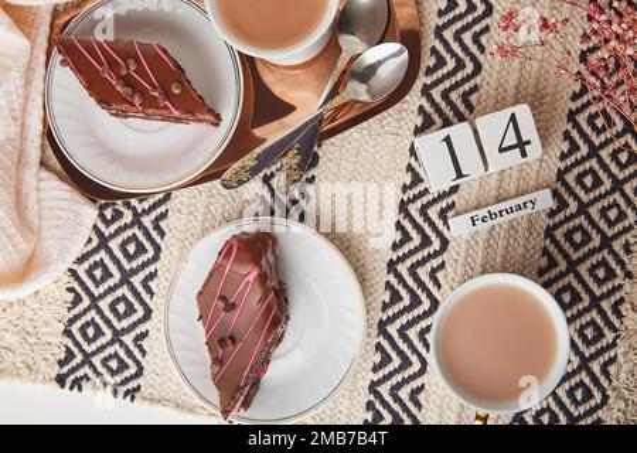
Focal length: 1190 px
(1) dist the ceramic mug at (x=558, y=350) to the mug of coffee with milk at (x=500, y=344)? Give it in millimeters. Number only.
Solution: 39
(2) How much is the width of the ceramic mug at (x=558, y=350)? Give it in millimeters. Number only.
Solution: 95
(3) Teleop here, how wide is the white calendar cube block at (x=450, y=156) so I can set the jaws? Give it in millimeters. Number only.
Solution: 44
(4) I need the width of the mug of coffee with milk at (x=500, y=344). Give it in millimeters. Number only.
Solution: 95
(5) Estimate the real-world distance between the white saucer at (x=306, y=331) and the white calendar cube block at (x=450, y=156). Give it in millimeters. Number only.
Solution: 165
